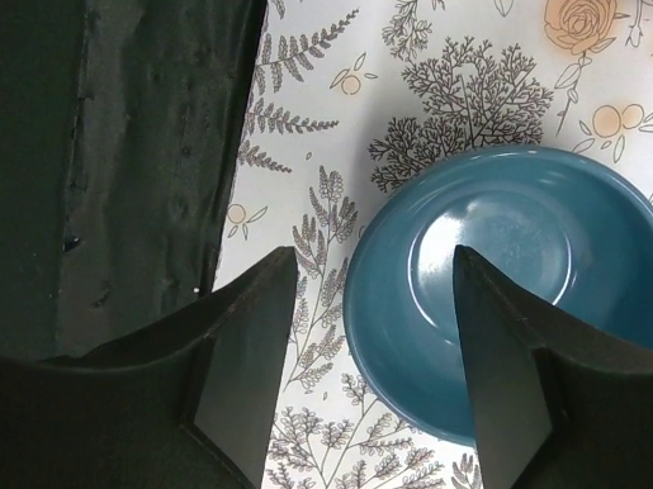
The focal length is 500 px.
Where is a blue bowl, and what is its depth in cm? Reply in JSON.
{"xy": [550, 215], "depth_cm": 20.0}
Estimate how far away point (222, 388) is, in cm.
8.0
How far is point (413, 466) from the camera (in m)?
0.247
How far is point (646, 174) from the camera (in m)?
0.202
